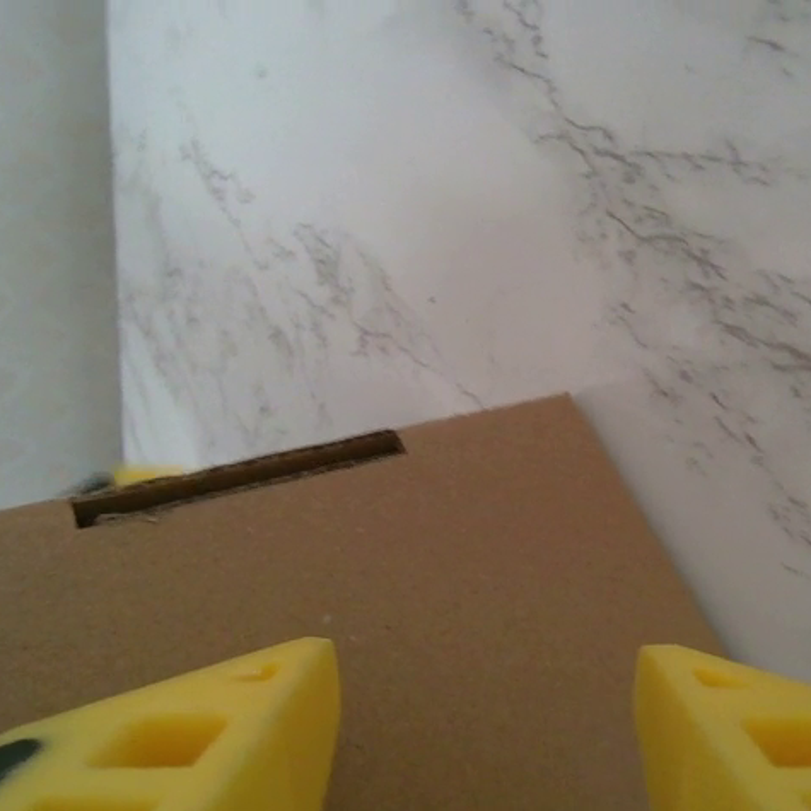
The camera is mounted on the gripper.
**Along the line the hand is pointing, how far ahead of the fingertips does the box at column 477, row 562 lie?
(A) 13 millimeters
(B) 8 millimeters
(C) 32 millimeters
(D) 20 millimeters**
(C) 32 millimeters

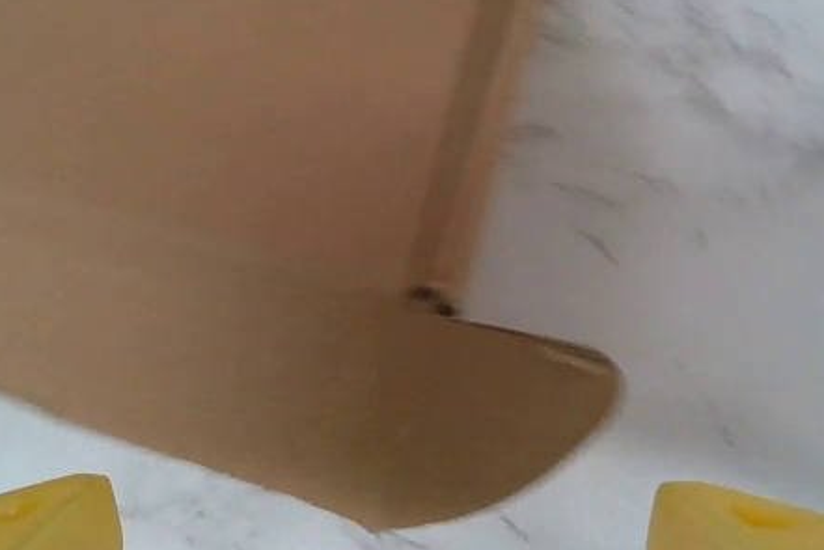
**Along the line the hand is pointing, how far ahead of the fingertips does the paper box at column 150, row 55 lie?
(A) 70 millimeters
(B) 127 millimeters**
(B) 127 millimeters

